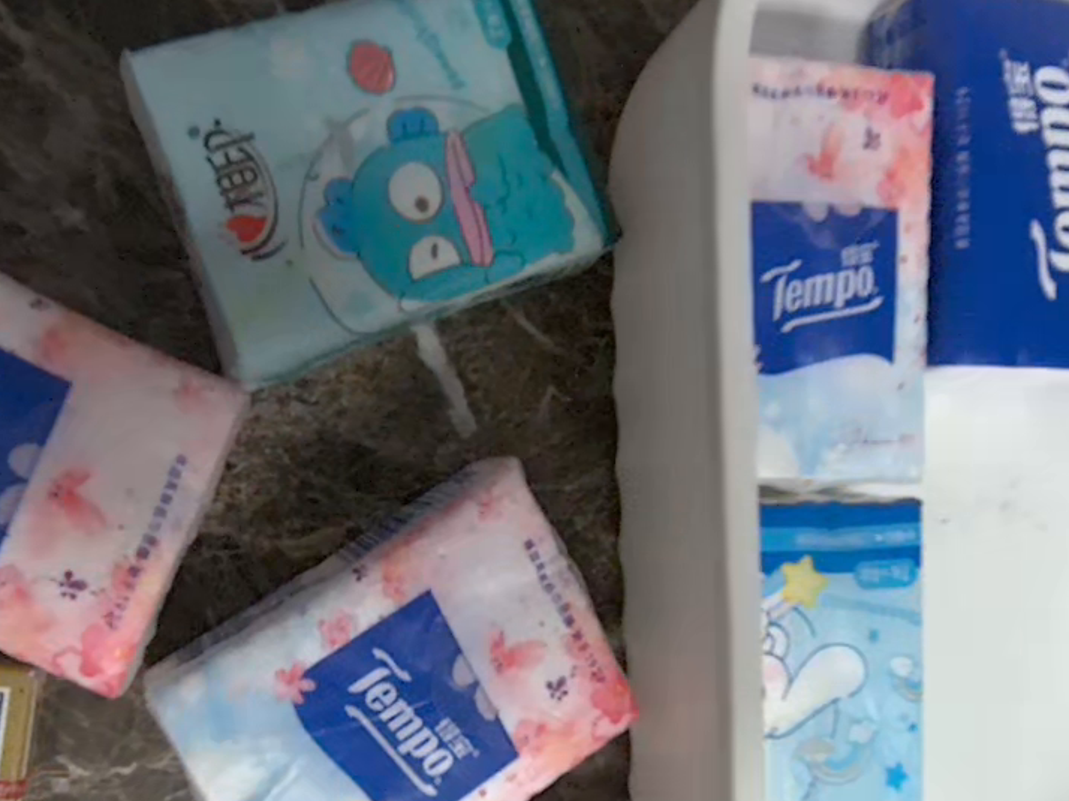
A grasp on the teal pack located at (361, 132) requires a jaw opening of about 3 in.
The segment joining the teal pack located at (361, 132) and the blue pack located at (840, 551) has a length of 4 in.
